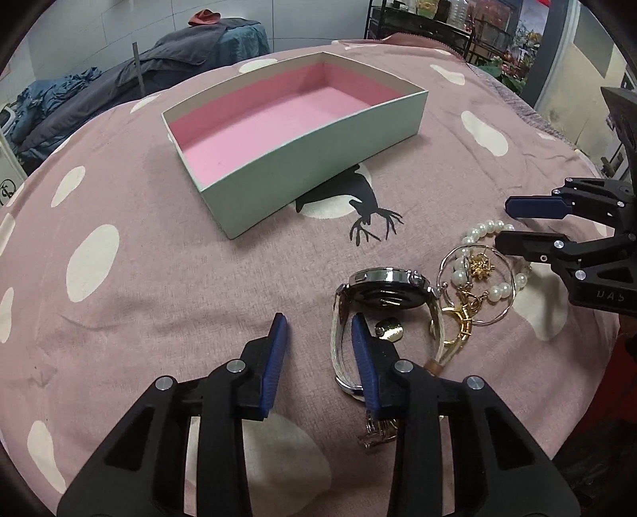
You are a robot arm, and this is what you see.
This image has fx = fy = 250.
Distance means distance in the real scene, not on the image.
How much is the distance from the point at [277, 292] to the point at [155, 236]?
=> 100 mm
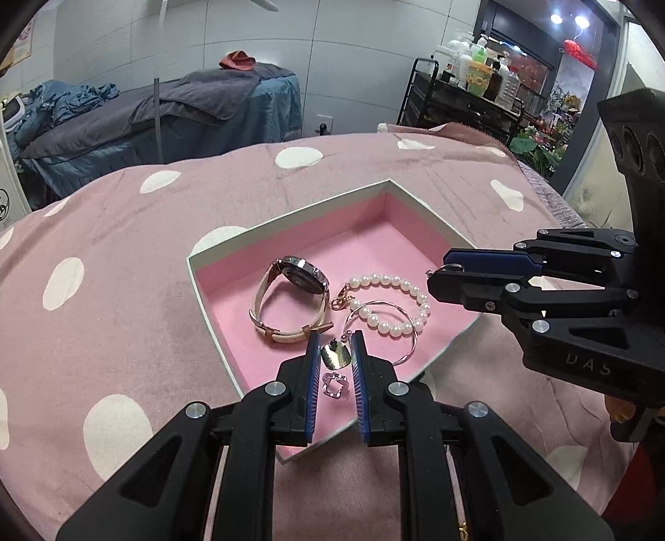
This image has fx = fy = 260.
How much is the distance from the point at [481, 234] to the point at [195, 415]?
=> 309 mm
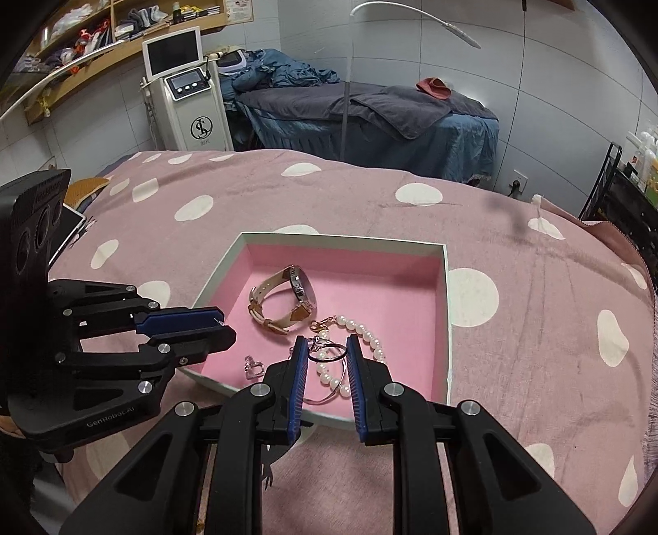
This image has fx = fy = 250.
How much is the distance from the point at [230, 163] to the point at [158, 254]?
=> 247 mm
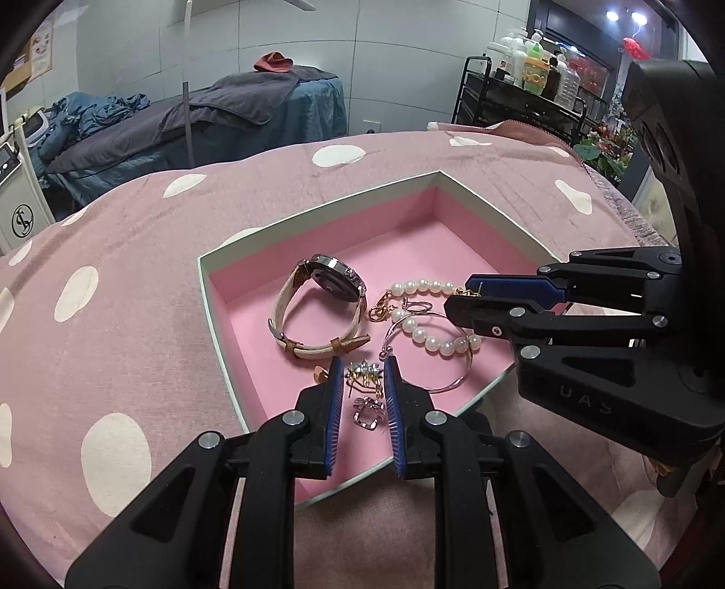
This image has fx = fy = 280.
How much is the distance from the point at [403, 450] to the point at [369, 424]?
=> 73 mm
